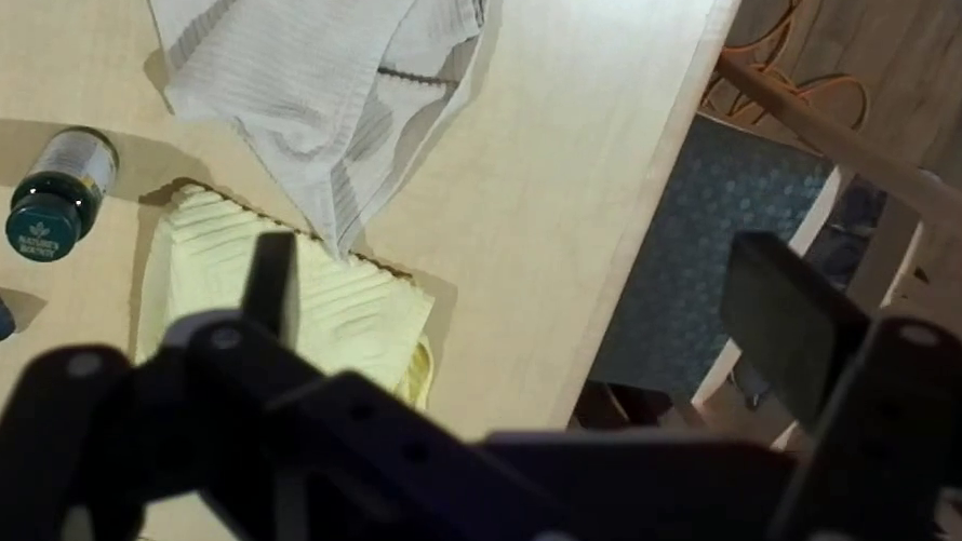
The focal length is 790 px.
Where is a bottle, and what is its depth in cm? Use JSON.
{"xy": [57, 197], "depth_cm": 46.8}
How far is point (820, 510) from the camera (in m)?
0.074
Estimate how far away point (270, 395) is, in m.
0.100
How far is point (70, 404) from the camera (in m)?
0.099
